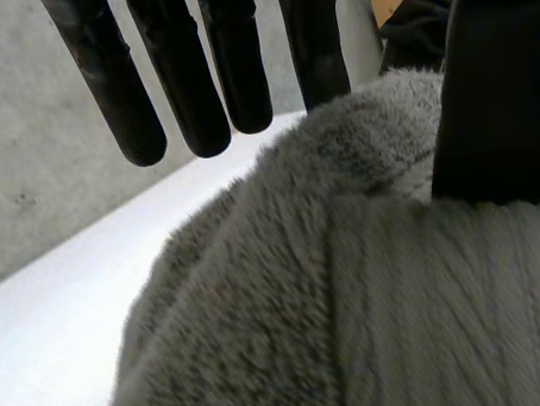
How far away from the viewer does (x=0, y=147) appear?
58.7cm

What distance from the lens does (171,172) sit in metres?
0.761

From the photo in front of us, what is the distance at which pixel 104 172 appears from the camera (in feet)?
2.244

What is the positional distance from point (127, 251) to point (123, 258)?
15 millimetres

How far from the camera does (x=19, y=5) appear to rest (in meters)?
0.605

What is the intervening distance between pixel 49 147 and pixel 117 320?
1.168 ft

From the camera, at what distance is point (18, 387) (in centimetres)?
33.3

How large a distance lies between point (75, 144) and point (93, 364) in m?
0.411

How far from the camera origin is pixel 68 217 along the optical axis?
64.5 centimetres

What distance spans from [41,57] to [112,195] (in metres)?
0.206

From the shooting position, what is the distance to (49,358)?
352mm

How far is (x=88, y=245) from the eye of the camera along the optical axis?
57.3 cm

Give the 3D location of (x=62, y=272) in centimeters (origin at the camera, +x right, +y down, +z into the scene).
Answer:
(-22.5, 7.5, 52.2)

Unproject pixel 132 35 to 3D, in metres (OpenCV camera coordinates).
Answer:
(-0.209, -0.256, 0.718)

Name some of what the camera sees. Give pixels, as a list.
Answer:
- towel [394, 342]
